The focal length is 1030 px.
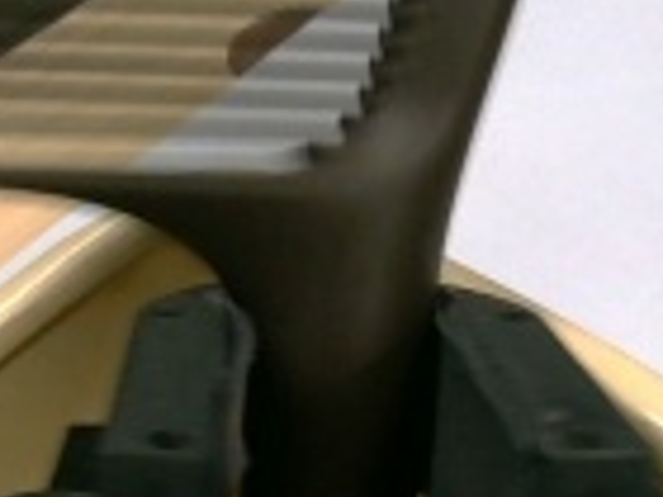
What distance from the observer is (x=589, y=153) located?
289 mm

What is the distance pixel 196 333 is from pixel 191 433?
0.02 metres

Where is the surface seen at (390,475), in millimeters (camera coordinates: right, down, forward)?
(6, 23, 102)

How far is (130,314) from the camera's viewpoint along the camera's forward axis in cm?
12.3

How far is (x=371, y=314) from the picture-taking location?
100 mm

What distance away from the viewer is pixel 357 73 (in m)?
0.10

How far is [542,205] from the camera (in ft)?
0.91

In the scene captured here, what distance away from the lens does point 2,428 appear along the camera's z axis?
0.388ft

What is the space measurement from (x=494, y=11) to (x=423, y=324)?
31mm

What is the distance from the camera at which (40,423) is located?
0.12 meters

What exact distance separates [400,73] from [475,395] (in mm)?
31

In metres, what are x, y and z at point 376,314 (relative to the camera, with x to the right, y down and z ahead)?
(0.004, 0.007, 0.100)

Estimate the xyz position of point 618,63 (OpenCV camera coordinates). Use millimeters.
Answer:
(83, -53, 315)

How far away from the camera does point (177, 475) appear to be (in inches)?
2.94

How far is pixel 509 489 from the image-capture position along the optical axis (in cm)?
8.1
